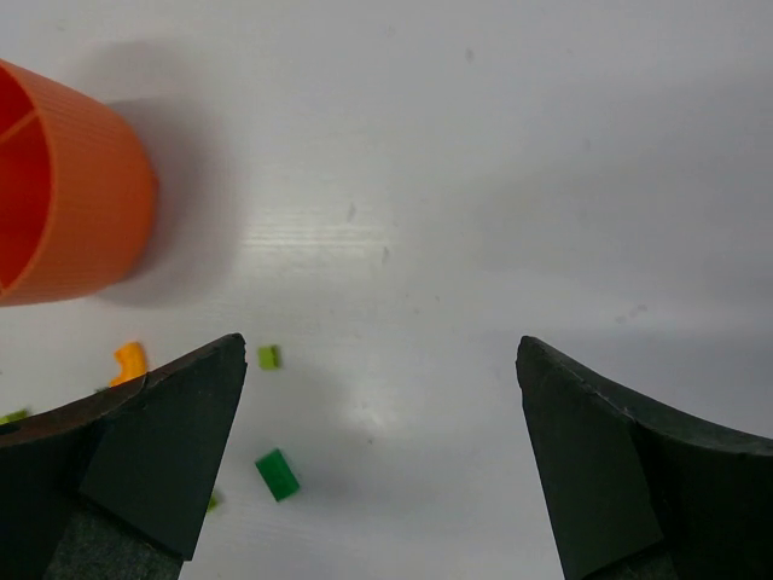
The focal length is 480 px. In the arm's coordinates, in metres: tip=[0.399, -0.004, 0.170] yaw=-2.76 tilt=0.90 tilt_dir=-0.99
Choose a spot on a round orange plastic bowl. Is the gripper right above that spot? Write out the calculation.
Round orange plastic bowl: at (76, 172)
Going straight down, the gripper lands at: (450, 316)
Gap right in the image ≈ -0.196 m
Gap up in the image ≈ 0.082 m
Image right, in the arm's axes = (cos(yaw), sin(yaw)) = (cos(-2.76), sin(-2.76)) = (-0.928, -0.372)
Image up, in the arm's axes = (-sin(yaw), cos(yaw)) = (0.372, -0.928)
Move = gap right × image right + gap up × image up = -0.196 × (-0.928, -0.372) + 0.082 × (0.372, -0.928) = (0.212, -0.003) m
Target = tip + move = (0.399, -0.004) + (0.212, -0.003) = (0.611, -0.007) m
Length of the move = √(0.212² + (-0.003)²) = 0.212 m
Lined up (within 0.02 m)? 0.212 ≥ 0.02, so no
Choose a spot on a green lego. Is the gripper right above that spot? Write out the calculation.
Green lego: at (272, 465)
Going straight down, the gripper lands at: (450, 316)
Gap right in the image ≈ -0.122 m
Gap up in the image ≈ -0.106 m
Image right, in the arm's axes = (cos(yaw), sin(yaw)) = (cos(-2.76), sin(-2.76)) = (-0.928, -0.372)
Image up, in the arm's axes = (-sin(yaw), cos(yaw)) = (0.372, -0.928)
Move = gap right × image right + gap up × image up = -0.122 × (-0.928, -0.372) + (-0.106) × (0.372, -0.928) = (0.074, 0.144) m
Target = tip + move = (0.399, -0.004) + (0.074, 0.144) = (0.473, 0.140) m
Length of the move = √(0.074² + 0.144²) = 0.162 m
Lined up (within 0.02 m)? 0.162 ≥ 0.02, so no
